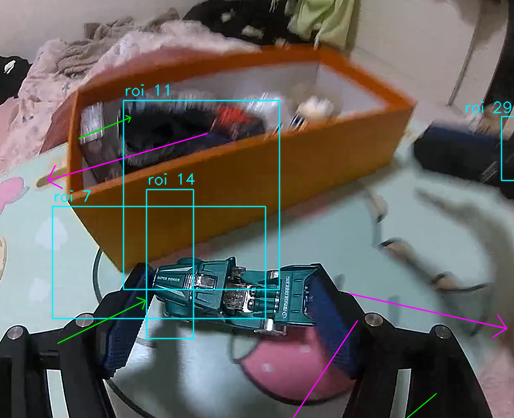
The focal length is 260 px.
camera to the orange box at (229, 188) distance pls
The orange box at (229, 188) sits about 0.130 m away.
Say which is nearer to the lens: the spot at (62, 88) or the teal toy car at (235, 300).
Should be the teal toy car at (235, 300).
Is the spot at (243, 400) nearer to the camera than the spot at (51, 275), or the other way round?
The spot at (243, 400), by the look of it.
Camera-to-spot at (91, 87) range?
0.150 m.
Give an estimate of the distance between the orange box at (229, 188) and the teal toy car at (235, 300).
About 0.055 m, straight-line.
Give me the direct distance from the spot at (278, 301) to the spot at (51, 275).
Somewhere around 0.143 m.
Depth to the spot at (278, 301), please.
The camera is 0.109 m from the spot at (278, 301).
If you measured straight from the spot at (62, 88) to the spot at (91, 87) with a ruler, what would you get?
I get 0.690 m.
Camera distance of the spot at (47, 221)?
The camera is 0.152 m from the spot at (47, 221).
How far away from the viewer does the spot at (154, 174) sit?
About 0.098 m.
